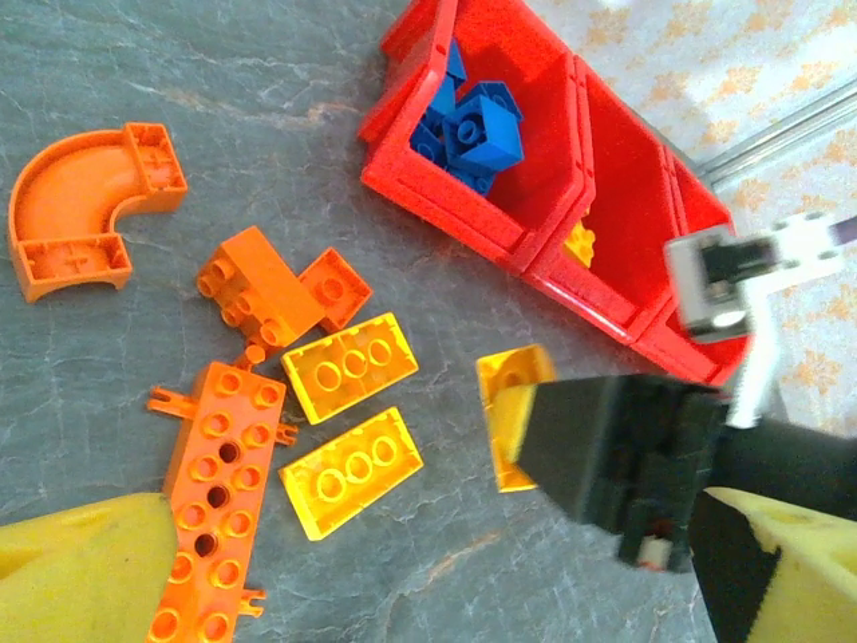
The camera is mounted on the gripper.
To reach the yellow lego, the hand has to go right.
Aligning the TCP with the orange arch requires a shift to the left.
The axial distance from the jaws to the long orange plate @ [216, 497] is 7.3 cm.
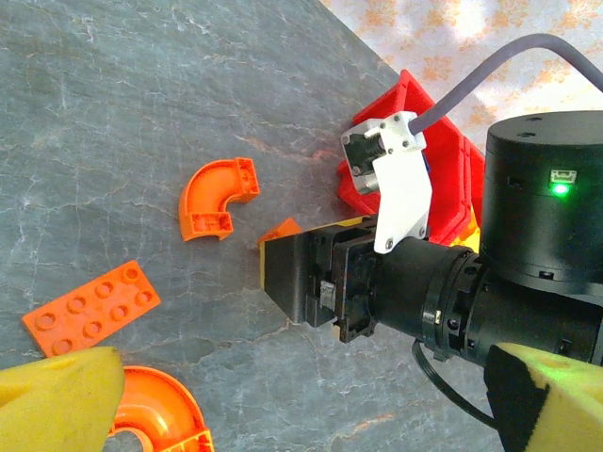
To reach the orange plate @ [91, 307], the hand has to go left.
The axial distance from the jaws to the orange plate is 9.4 cm.
